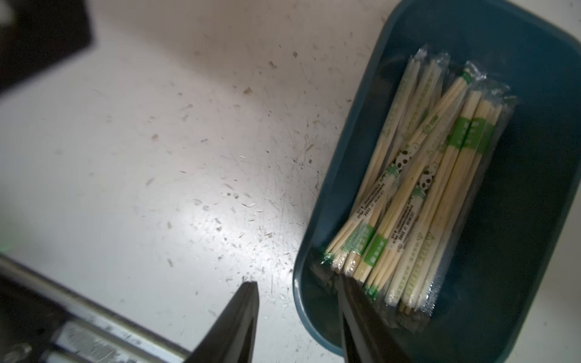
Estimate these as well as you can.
The gripper tips — how far from the smooth plastic tray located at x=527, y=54?
Answer:
8.9 inches
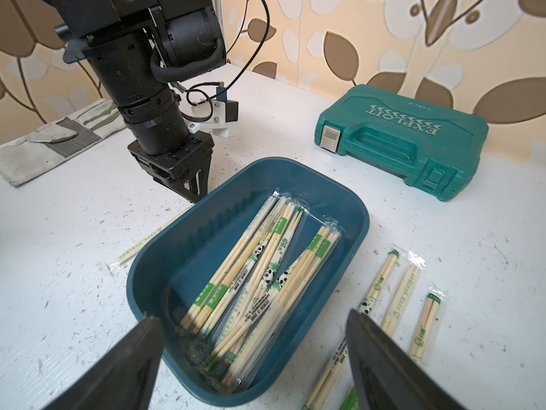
The gripper tips — how far from the green tool case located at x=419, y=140?
Answer:
16.3 inches
